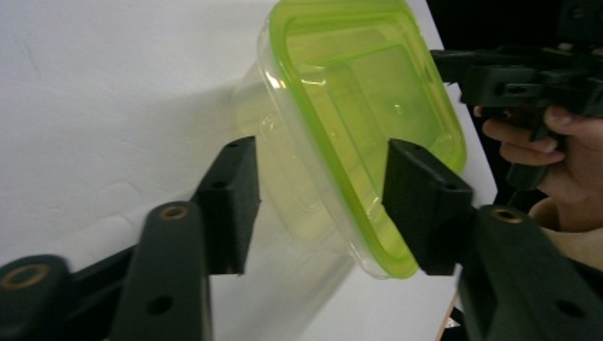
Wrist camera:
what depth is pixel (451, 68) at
23.5 cm
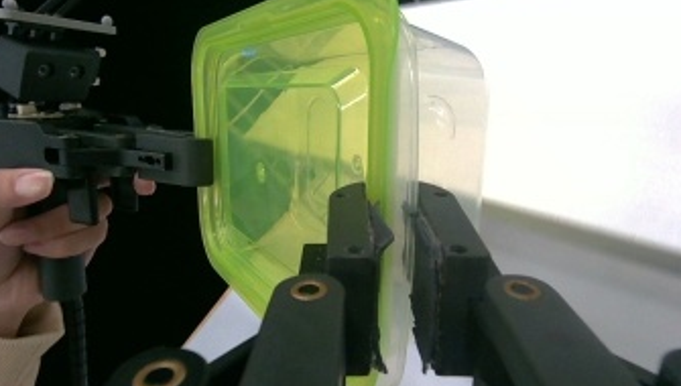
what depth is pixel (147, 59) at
99.7 cm
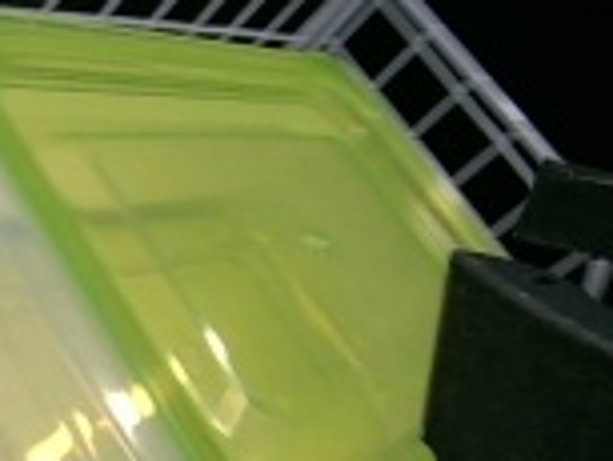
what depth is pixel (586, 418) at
8.8 cm
